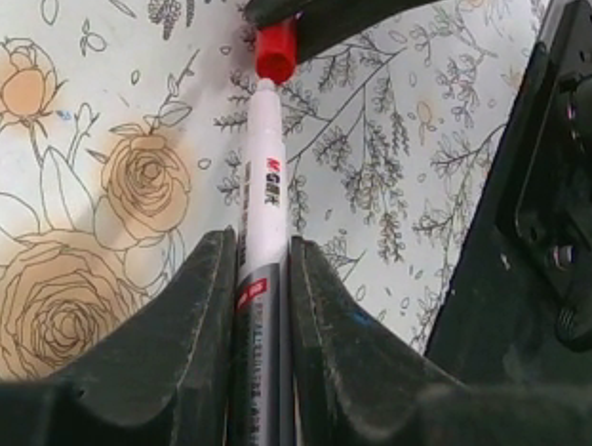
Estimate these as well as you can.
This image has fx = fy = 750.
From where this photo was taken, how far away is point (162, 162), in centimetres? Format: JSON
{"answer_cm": 19.2}
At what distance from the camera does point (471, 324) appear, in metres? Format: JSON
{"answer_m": 0.286}
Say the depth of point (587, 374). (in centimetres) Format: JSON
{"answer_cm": 34.8}
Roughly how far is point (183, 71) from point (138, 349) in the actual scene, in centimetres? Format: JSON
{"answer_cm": 12.8}
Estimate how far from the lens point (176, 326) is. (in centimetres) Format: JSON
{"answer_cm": 9.6}
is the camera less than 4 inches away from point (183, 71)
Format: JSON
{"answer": false}
